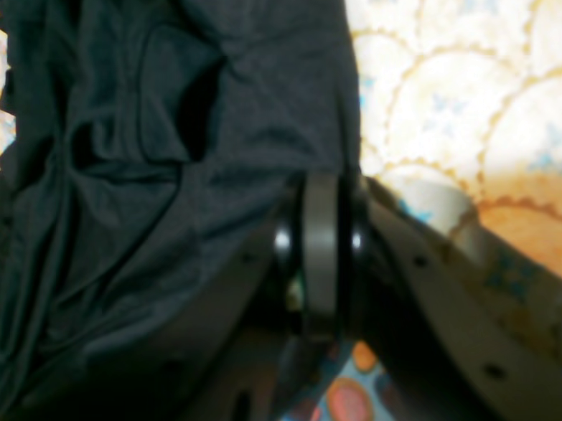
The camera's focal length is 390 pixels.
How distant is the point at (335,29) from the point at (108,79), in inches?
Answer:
Roughly 4.5 in.
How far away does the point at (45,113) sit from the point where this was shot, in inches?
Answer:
The camera is 9.8 in from the point at (45,113).
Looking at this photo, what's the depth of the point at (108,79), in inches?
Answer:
It's roughly 7.0 in from the lens.
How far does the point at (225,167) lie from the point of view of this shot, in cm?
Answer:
Estimated at 13.5 cm.
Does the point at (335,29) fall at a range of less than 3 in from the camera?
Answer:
No.
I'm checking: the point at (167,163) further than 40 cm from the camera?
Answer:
No.
